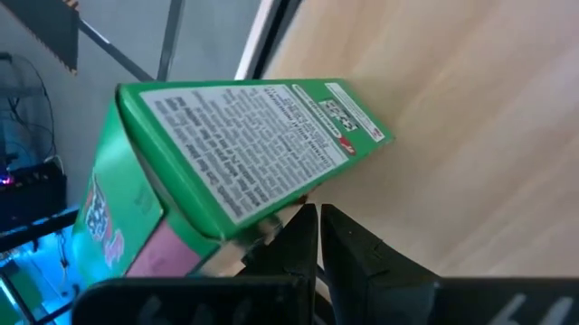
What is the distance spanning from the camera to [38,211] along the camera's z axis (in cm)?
230.5

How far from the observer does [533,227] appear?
0.13 m

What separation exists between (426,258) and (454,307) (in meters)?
0.14

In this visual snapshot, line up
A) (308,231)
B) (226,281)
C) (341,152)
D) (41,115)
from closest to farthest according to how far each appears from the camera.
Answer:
(226,281)
(308,231)
(341,152)
(41,115)

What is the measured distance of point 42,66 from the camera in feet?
6.81

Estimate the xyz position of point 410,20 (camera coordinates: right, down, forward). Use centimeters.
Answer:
(5.4, -6.6, 13.3)

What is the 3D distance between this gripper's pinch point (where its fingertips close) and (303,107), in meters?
0.04

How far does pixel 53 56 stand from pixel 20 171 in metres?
0.96

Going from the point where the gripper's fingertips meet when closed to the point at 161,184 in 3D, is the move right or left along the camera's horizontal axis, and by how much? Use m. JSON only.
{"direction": "left", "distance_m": 0.039}

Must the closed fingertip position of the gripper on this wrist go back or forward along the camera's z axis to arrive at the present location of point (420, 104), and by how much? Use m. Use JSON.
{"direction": "forward", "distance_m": 0.031}

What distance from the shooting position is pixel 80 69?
1828mm

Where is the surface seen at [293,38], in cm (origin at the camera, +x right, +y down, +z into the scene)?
(0.1, -7.1, 16.4)

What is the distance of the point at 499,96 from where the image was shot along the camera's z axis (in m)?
0.12

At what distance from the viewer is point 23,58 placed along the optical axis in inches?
86.62

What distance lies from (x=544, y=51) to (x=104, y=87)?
6.852 feet

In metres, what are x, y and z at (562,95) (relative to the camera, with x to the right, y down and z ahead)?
(0.106, -0.028, 0.114)

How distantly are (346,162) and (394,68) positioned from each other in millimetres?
66

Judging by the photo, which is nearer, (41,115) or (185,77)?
(185,77)

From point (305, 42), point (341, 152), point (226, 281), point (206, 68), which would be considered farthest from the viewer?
point (206, 68)

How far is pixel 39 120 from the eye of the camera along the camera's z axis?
2.28 m

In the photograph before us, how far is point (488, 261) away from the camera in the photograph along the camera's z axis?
0.14 meters

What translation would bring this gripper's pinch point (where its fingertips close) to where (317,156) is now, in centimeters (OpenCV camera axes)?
(-0.2, -2.2, -1.2)

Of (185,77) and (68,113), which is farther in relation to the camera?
(68,113)

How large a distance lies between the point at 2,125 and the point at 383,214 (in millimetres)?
3427

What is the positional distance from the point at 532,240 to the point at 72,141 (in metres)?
2.67

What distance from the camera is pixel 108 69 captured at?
1679 millimetres

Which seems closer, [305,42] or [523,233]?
[523,233]
